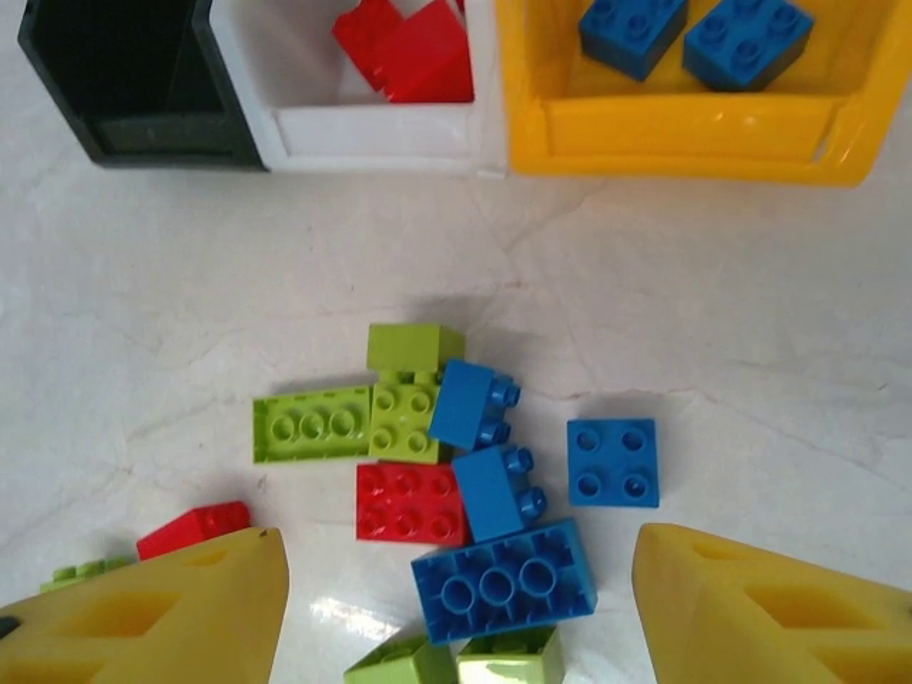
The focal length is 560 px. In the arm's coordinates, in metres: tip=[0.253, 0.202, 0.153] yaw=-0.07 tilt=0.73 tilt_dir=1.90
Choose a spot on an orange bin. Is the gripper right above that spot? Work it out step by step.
Orange bin: pixel (684, 136)
Where the gripper would land: (565, 501)
Offset right in the image ≈ 0.050 m
Offset up in the image ≈ 0.123 m
Image right, in the arm's axes = (cos(yaw), sin(yaw)) = (cos(-0.07), sin(-0.07)) = (0.998, -0.070)
Image up, in the arm's axes = (-sin(yaw), cos(yaw)) = (0.070, 0.998)
Move = offset right × image right + offset up × image up = 0.050 × (0.998, -0.070) + 0.123 × (0.070, 0.998) = (0.059, 0.119) m
Goal = tip + move = (0.253, 0.202) + (0.059, 0.119) = (0.312, 0.321) m
Length of the move = √(0.059² + 0.119²) = 0.133 m
Lined up (within 0.02 m)? 0.133 ≥ 0.02, so no
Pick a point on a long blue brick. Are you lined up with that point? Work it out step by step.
Long blue brick: pixel (505, 579)
Where the gripper would land: (565, 501)
Offset right in the image ≈ -0.025 m
Offset up in the image ≈ -0.029 m
Image right, in the arm's axes = (cos(yaw), sin(yaw)) = (cos(-0.07), sin(-0.07)) = (0.998, -0.070)
Image up, in the arm's axes = (-sin(yaw), cos(yaw)) = (0.070, 0.998)
Move = offset right × image right + offset up × image up = -0.025 × (0.998, -0.070) + (-0.029) × (0.070, 0.998) = (-0.027, -0.027) m
Goal = tip + move = (0.253, 0.202) + (-0.027, -0.027) = (0.226, 0.175) m
Length of the move = √((-0.027)² + (-0.027)²) = 0.038 m
Lined up (within 0.02 m)? 0.038 ≥ 0.02, so no
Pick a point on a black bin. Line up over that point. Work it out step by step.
Black bin: pixel (136, 77)
Where the gripper would land: (565, 501)
Offset right in the image ≈ -0.227 m
Offset up in the image ≈ 0.228 m
Image right, in the arm's axes = (cos(yaw), sin(yaw)) = (cos(-0.07), sin(-0.07)) = (0.998, -0.070)
Image up, in the arm's axes = (-sin(yaw), cos(yaw)) = (0.070, 0.998)
Move = offset right × image right + offset up × image up = -0.227 × (0.998, -0.070) + 0.228 × (0.070, 0.998) = (-0.211, 0.243) m
Goal = tip + move = (0.253, 0.202) + (-0.211, 0.243) = (0.042, 0.445) m
Length of the move = √((-0.211)² + 0.243²) = 0.322 m
Lined up to begin with (within 0.02 m)? 0.322 ≥ 0.02, so no
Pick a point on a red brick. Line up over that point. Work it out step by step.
Red brick: pixel (193, 529)
Where the gripper would land: (565, 501)
Offset right in the image ≈ -0.164 m
Offset up in the image ≈ -0.015 m
Image right, in the arm's axes = (cos(yaw), sin(yaw)) = (cos(-0.07), sin(-0.07)) = (0.998, -0.070)
Image up, in the arm's axes = (-sin(yaw), cos(yaw)) = (0.070, 0.998)
Move = offset right × image right + offset up × image up = -0.164 × (0.998, -0.070) + (-0.015) × (0.070, 0.998) = (-0.165, -0.003) m
Goal = tip + move = (0.253, 0.202) + (-0.165, -0.003) = (0.088, 0.199) m
Length of the move = √((-0.165)² + (-0.003)²) = 0.165 m
Lined up to begin with (within 0.02 m)? 0.165 ≥ 0.02, so no
